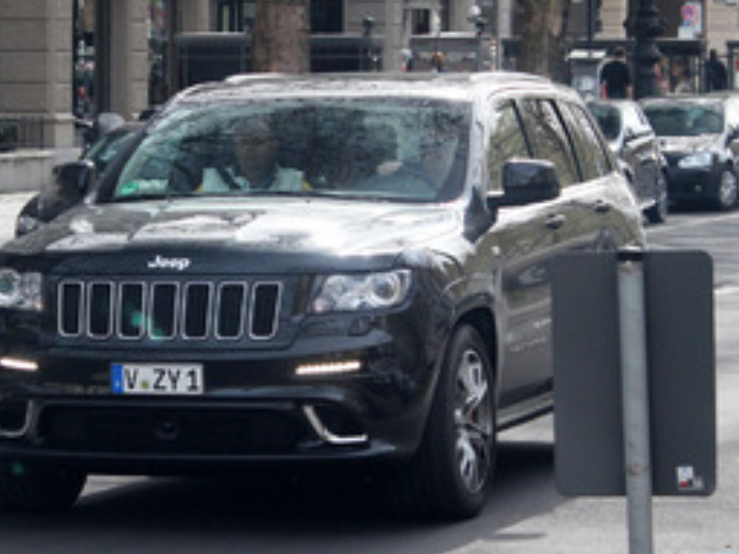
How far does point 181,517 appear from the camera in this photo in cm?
1134

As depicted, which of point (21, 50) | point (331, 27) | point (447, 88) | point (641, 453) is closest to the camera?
point (641, 453)

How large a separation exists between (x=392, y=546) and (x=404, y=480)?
0.41 meters

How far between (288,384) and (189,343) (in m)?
0.37

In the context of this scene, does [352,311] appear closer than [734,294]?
Yes

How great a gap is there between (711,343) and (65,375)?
4.01 meters

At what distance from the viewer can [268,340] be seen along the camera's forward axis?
10.6 metres

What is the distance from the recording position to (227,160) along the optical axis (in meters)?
12.1

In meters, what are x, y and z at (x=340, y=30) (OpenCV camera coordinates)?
(-0.56, -4.73, 58.36)

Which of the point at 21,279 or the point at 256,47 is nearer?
the point at 21,279

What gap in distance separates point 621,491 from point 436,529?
391 cm

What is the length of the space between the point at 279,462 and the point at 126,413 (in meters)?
0.56

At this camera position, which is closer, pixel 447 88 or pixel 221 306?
pixel 221 306

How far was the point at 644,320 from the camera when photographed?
7.09 m

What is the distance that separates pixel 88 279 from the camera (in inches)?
423

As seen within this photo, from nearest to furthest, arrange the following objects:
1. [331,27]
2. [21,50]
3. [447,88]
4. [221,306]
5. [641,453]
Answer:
[641,453] < [221,306] < [447,88] < [21,50] < [331,27]

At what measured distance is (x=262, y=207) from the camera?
1147 cm

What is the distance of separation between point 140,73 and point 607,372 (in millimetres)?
42525

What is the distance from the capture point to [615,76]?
4958cm

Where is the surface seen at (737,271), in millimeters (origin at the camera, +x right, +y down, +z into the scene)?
(3151, -51, 26257)

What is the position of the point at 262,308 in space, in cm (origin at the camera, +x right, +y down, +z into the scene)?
(-37, 11, 1063)

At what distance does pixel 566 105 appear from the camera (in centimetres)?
1381

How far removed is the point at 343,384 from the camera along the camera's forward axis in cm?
1056
